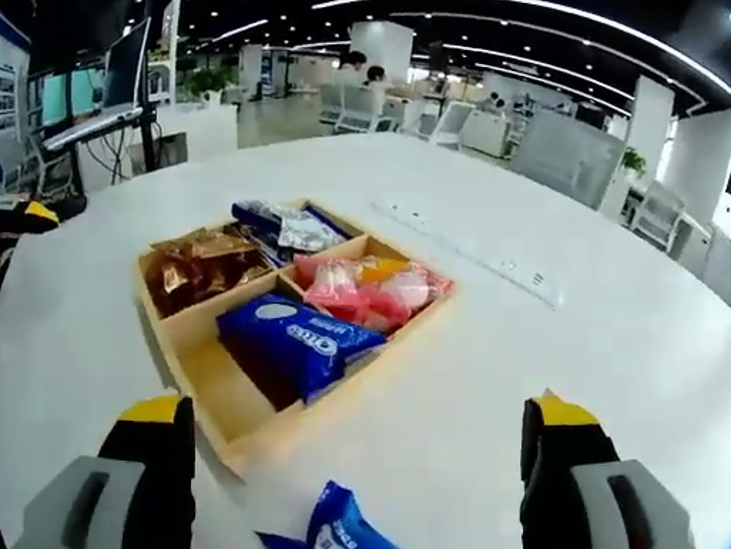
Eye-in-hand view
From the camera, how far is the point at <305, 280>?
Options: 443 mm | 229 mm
229 mm
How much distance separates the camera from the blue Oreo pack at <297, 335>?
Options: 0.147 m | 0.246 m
0.147 m
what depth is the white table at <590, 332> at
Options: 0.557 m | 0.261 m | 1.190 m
0.261 m
